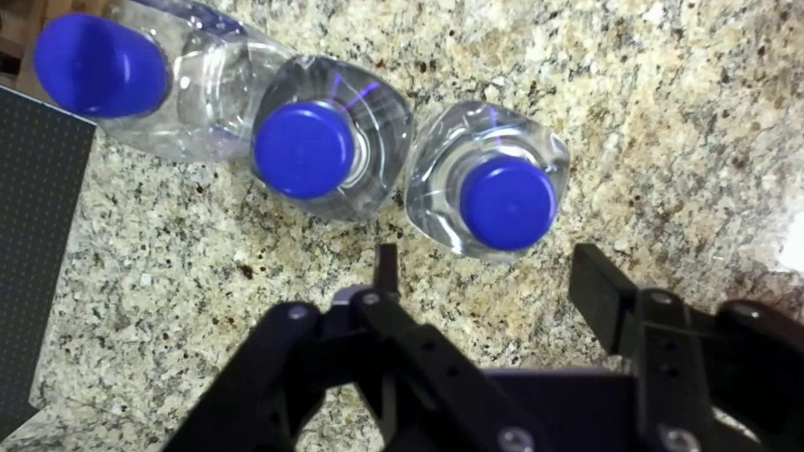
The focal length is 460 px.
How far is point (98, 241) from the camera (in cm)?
33.8
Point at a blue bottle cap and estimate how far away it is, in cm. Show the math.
Pixel: (303, 142)
Endpoints: (254, 151), (353, 151)
Size in the image = 353 − 254 = 99 px
True size ≈ 3.0 cm
Distance from the camera = focal length × true size / size in the image = 460 × 3.0 / 99 = 13.9 cm
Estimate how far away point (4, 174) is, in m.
0.758
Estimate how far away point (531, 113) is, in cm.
31.2
